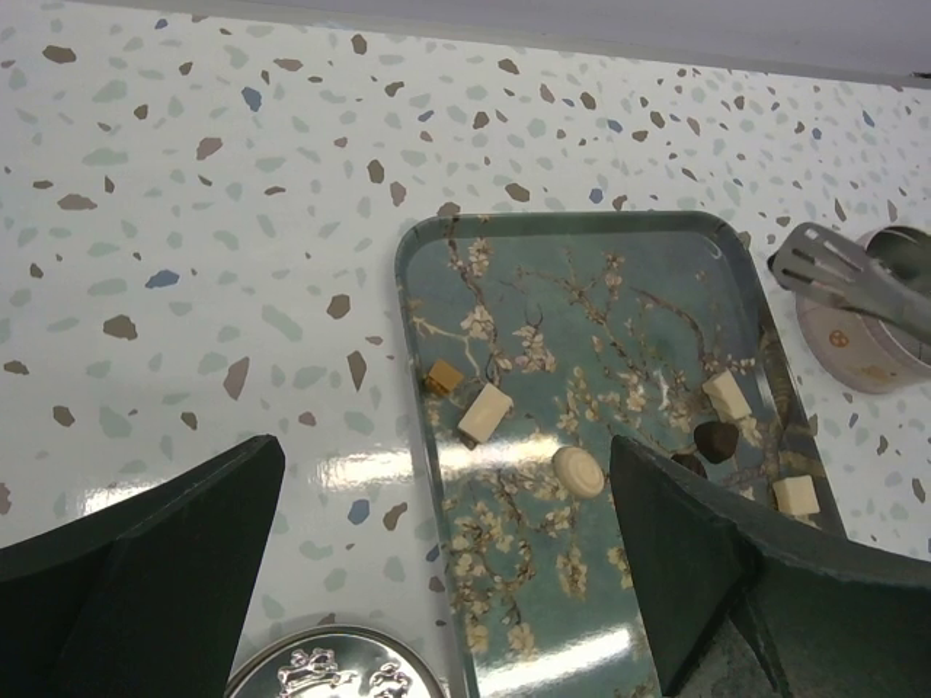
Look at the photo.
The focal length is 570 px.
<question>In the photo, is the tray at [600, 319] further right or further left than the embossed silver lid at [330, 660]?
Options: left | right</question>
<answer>right</answer>
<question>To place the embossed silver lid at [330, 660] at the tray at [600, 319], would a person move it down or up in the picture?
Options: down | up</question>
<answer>up</answer>
